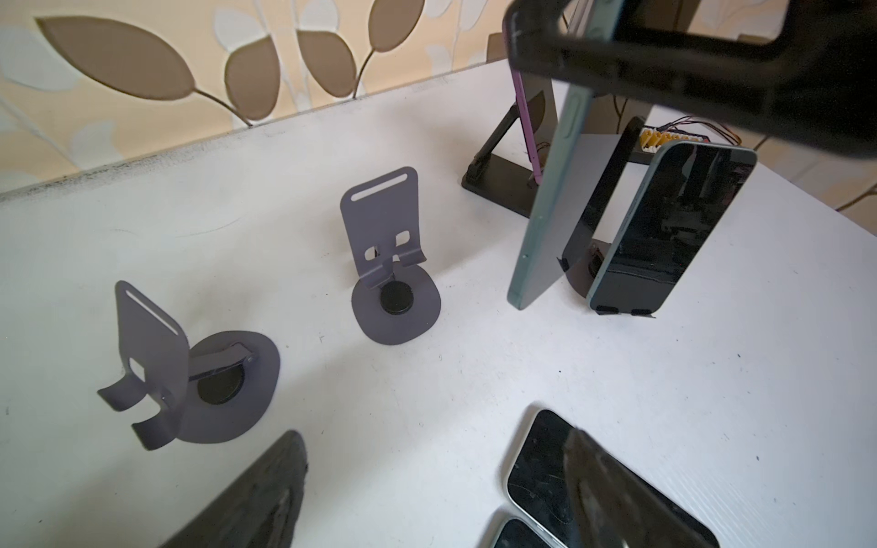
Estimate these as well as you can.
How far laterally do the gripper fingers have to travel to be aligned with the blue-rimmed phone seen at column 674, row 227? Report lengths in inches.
Right: 7.6 inches

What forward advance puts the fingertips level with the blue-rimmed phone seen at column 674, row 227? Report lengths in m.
0.170 meters

